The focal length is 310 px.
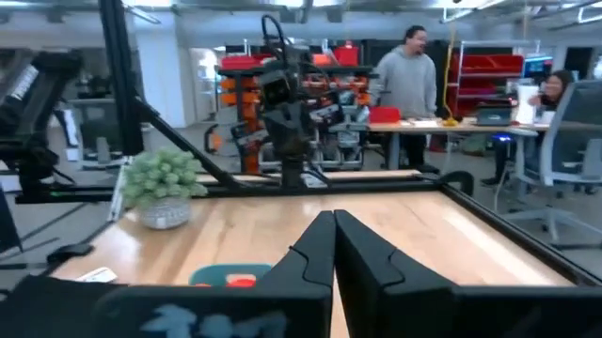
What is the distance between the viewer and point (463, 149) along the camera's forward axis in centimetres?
378.7

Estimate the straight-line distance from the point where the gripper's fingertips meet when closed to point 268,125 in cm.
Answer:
38.6

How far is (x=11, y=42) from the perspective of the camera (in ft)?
14.097

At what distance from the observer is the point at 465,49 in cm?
375.4

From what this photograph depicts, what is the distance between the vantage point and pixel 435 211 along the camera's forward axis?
24.60 inches

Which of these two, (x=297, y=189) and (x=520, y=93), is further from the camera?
(x=520, y=93)

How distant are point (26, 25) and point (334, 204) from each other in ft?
19.025

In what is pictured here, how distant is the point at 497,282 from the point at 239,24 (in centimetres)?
509.9

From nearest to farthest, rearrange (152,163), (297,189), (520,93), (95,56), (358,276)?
1. (358,276)
2. (152,163)
3. (297,189)
4. (520,93)
5. (95,56)

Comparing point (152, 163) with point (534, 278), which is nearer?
point (534, 278)

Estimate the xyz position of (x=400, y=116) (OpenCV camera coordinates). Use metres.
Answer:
(0.801, -0.437, 2.475)

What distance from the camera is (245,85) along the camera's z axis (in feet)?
8.152

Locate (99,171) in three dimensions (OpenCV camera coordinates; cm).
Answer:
(-191.7, 1.0, 284.6)

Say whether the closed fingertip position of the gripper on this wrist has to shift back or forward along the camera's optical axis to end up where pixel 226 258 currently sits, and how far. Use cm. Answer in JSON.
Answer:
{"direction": "forward", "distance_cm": 35.6}

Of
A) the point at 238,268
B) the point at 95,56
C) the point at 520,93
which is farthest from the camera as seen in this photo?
the point at 95,56

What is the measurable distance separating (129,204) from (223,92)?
2.315 metres

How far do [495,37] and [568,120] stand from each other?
340.0 cm

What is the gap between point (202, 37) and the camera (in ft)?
15.514

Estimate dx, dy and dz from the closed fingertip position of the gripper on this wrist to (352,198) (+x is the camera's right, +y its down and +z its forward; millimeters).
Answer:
(105, 47, 591)

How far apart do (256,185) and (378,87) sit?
6.572ft

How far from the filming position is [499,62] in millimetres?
3693

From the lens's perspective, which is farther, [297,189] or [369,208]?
[297,189]

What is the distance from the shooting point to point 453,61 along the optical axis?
367.9 centimetres

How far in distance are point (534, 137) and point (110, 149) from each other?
11.619ft

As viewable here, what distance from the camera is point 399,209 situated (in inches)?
25.10

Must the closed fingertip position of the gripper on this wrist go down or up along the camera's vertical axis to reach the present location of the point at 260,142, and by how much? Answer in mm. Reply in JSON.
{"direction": "up", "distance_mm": 65}

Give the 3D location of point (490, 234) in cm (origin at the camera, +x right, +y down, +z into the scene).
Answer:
(33.1, 11.2, 52.9)
